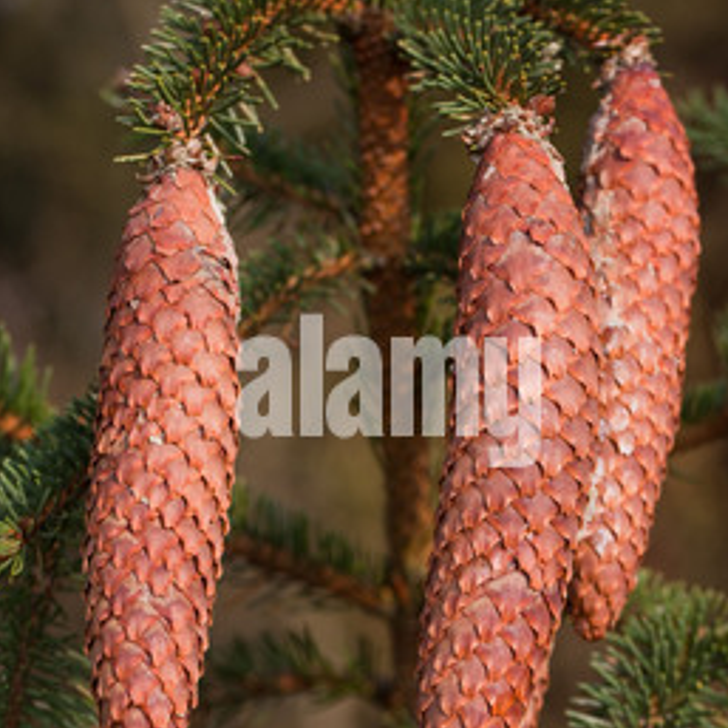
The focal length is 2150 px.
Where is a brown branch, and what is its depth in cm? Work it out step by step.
Location: (395, 307)
Edges: (372, 12), (406, 686)
Size in pixels = sqrt((406 - 372)^2 + (686 - 12)^2) = 675 px
Real size ≈ 14.5 cm
Depth = focal length * real size / size in pixels = 2150 * 14.5 / 675 = 46.2 cm
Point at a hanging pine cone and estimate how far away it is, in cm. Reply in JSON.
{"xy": [505, 499], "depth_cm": 35.9}
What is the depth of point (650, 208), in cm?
40.2
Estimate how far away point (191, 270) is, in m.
0.376
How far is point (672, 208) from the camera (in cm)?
40.4
